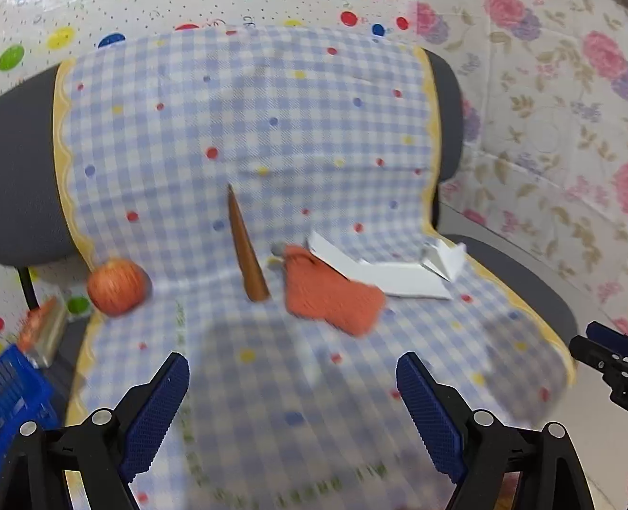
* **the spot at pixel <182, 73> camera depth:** 27.8 centimetres.
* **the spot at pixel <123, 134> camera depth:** 27.2 centimetres.
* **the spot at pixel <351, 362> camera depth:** 25.4 centimetres.
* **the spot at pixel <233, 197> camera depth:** 35.7 centimetres.
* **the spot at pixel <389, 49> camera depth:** 38.9 centimetres.
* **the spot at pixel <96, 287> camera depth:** 28.1 centimetres.
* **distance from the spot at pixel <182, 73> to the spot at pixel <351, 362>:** 37.3 centimetres.
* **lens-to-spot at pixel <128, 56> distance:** 24.7 centimetres.
